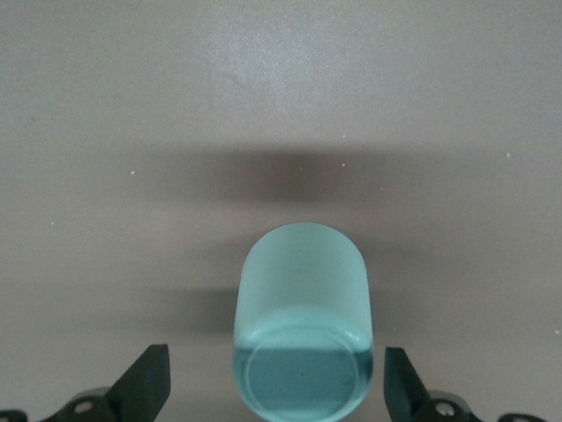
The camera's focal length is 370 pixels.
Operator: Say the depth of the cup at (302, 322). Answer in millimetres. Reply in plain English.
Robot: The distance from the camera to the cup at (302, 322) comes out to 135 millimeters.
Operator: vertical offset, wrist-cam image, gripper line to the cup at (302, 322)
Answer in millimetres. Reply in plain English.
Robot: In the wrist camera image, the vertical offset of the cup at (302, 322) from the gripper's pointing line is 26 millimeters up.
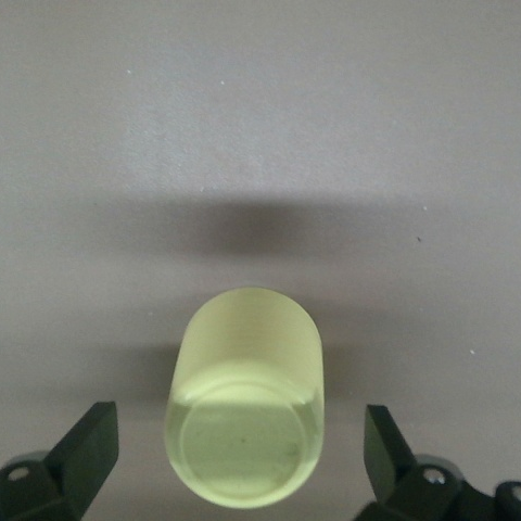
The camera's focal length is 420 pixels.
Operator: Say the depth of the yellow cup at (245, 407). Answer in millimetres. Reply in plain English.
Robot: The distance from the camera to the yellow cup at (245, 407) comes out to 141 millimeters.
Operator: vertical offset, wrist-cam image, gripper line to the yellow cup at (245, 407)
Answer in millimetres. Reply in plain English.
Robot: In the wrist camera image, the vertical offset of the yellow cup at (245, 407) from the gripper's pointing line is 13 millimeters up.
